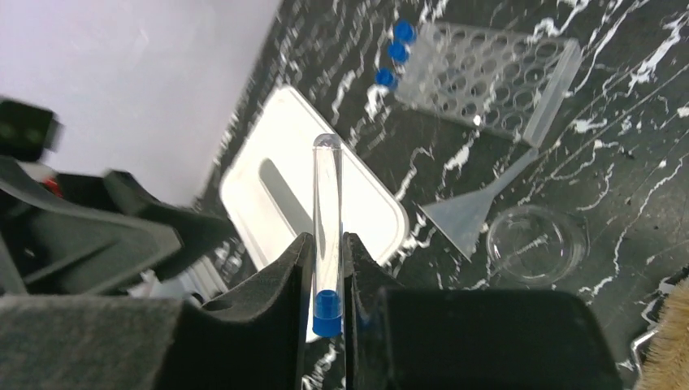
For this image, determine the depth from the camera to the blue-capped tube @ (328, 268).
Approximately 5.8 in.

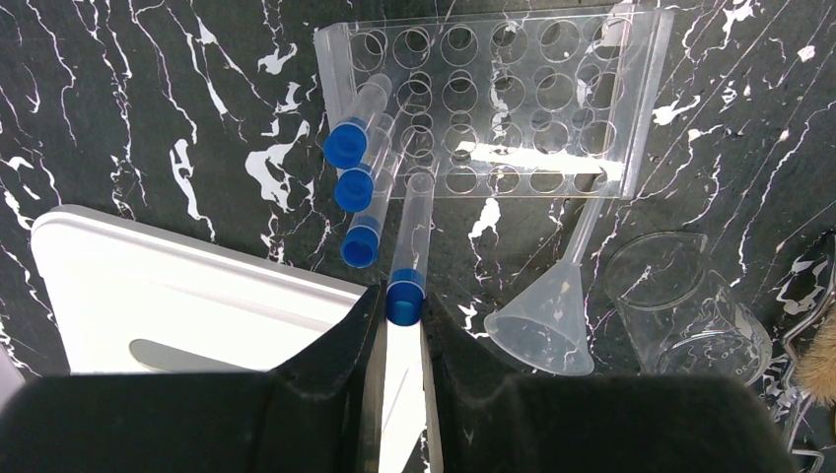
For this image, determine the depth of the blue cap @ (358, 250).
Approximately 5.9 in.

